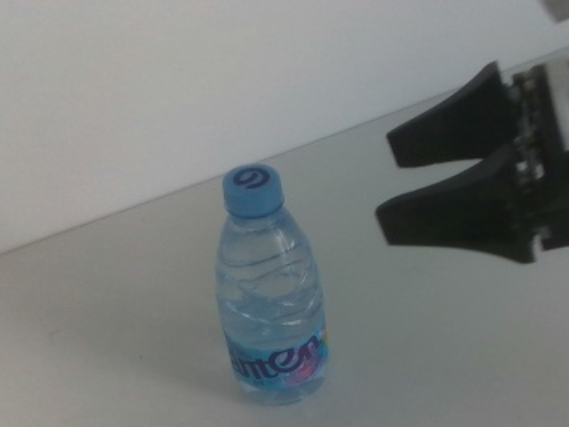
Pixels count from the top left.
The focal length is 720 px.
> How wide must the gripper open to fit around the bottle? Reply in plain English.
I'd say 6.1 cm.
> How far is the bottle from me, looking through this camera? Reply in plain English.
41.3 cm or so.
